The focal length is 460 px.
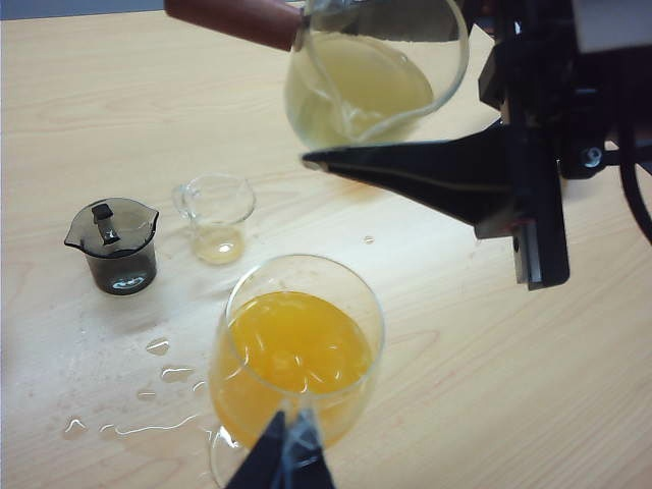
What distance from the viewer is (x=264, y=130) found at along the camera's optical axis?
551 millimetres

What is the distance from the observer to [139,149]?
0.490 m

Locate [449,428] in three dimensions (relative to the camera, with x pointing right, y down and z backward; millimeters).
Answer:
(94, 149, -379)

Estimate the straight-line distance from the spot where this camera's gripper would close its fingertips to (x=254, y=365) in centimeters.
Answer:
10.7

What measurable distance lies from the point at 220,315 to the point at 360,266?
14.3 centimetres

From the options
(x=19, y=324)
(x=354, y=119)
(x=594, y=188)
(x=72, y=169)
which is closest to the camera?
(x=354, y=119)

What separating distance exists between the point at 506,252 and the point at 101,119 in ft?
1.532

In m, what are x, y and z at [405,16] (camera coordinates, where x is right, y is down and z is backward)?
(0.028, -0.089, -0.180)

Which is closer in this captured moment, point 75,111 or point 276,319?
point 276,319

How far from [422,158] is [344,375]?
9.9 centimetres

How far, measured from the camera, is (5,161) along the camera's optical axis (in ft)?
1.459

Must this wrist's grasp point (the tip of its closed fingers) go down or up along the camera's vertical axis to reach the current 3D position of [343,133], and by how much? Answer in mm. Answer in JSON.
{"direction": "up", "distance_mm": 80}

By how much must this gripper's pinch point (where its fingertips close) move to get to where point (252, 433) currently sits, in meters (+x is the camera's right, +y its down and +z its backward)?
(-0.026, 0.041, -0.101)

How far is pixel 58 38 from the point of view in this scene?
0.575 m

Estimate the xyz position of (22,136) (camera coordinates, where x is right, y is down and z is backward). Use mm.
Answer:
(-315, -111, -468)

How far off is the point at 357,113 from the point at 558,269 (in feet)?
0.302

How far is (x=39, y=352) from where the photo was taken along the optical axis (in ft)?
1.135

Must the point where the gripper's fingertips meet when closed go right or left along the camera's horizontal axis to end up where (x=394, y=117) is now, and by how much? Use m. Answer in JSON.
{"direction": "right", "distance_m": 0.031}

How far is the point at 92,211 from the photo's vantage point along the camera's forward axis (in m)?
0.364

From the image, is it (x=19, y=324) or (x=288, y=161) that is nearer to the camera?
(x=19, y=324)

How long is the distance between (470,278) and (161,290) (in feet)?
0.985

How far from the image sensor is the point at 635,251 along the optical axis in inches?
22.12

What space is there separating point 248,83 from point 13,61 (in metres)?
0.267

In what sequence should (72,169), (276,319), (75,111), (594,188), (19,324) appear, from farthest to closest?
(594,188) → (75,111) → (72,169) → (19,324) → (276,319)

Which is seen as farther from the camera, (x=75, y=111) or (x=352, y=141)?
(x=75, y=111)

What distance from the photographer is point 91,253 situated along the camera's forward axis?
33.8 centimetres

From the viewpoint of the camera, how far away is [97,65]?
21.96 inches
